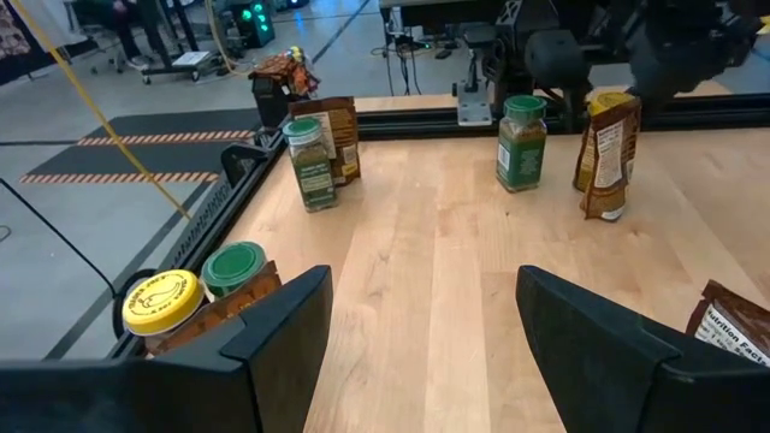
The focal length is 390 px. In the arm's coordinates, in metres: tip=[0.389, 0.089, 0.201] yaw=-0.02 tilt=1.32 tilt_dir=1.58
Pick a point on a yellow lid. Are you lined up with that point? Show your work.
Yellow lid: pixel (161, 302)
Where the gripper would land, going straight down: below the image
Gap right in the image ≈ -0.170 m
Gap up in the image ≈ 0.096 m
Image right, in the arm's axes = (cos(yaw), sin(yaw)) = (cos(-0.02), sin(-0.02)) = (1.000, -0.020)
Image up, in the arm's axes = (-sin(yaw), cos(yaw)) = (0.020, 1.000)
Move = gap right * image right + gap up * image up = -0.170 * (1.000, -0.020) + 0.096 * (0.020, 1.000) = (-0.168, 0.099) m
Target = tip + move = (0.389, 0.089) + (-0.168, 0.099) = (0.221, 0.188) m
Distance to move = sqrt((-0.168)^2 + 0.099^2) = 0.195 m
Lined up (within 0.02 m)? 0.195 >= 0.02, so no
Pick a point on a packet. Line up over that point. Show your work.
Packet: pixel (332, 110)
Where the gripper would land, going straight down: below the image
Gap right in the image ≈ -0.089 m
Gap up in the image ≈ 0.382 m
Image right, in the arm's axes = (cos(yaw), sin(yaw)) = (cos(-0.02), sin(-0.02)) = (1.000, -0.020)
Image up, in the arm's axes = (-sin(yaw), cos(yaw)) = (0.020, 1.000)
Move = gap right * image right + gap up * image up = -0.089 * (1.000, -0.020) + 0.382 * (0.020, 1.000) = (-0.081, 0.384) m
Target = tip + move = (0.389, 0.089) + (-0.081, 0.384) = (0.308, 0.473) m
Distance to move = sqrt((-0.081)^2 + 0.384^2) = 0.392 m
Lined up to begin with (within 0.02 m)? 0.392 >= 0.02, so no
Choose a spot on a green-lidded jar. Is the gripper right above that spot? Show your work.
Green-lidded jar: pixel (522, 134)
Where the gripper would land, going straight down: below the image
Gap right in the image ≈ 0.124 m
Gap up in the image ≈ 0.330 m
Image right, in the arm's axes = (cos(yaw), sin(yaw)) = (cos(-0.02), sin(-0.02)) = (1.000, -0.020)
Image up, in the arm's axes = (-sin(yaw), cos(yaw)) = (0.020, 1.000)
Move = gap right * image right + gap up * image up = 0.124 * (1.000, -0.020) + 0.330 * (0.020, 1.000) = (0.131, 0.328) m
Target = tip + move = (0.389, 0.089) + (0.131, 0.328) = (0.520, 0.417) m
Distance to move = sqrt(0.131^2 + 0.328^2) = 0.353 m
Lined up (within 0.02 m)? 0.353 >= 0.02, so no
